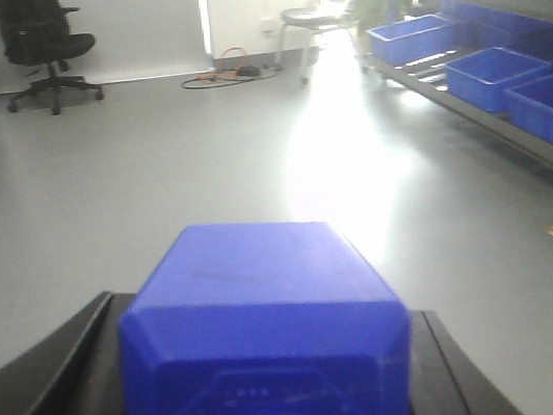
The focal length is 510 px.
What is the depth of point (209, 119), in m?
3.22
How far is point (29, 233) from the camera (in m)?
2.16
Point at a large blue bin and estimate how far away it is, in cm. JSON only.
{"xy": [265, 338], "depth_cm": 7.4}
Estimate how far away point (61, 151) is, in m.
2.92
